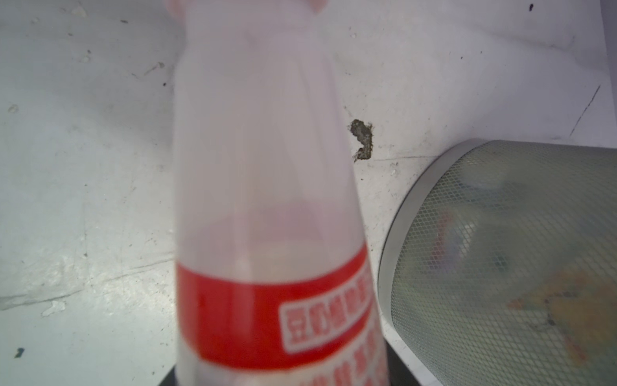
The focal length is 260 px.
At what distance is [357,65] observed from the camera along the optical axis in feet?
0.574

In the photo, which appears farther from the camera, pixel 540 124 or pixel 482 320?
pixel 540 124

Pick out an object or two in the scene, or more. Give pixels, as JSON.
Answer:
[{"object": "bottle", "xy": [267, 207]}]

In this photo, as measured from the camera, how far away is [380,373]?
0.249 feet

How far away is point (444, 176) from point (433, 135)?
1.35 inches

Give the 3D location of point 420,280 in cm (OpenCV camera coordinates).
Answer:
(8.9, 6.6, 21.8)

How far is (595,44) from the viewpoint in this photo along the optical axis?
1.077ft

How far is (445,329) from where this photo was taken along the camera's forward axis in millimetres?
197

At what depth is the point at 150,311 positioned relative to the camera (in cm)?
15.1

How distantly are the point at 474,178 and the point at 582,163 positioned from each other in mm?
62

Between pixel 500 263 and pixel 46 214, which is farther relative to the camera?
pixel 500 263

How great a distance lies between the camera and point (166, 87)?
124 mm

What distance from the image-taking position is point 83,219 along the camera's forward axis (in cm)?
12.2

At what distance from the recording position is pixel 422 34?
0.195 m

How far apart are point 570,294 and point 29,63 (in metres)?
0.285

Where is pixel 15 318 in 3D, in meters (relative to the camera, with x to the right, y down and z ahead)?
(-0.142, 0.057, 0.118)

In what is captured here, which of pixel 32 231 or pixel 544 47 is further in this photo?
pixel 544 47

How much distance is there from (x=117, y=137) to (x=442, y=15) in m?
0.225
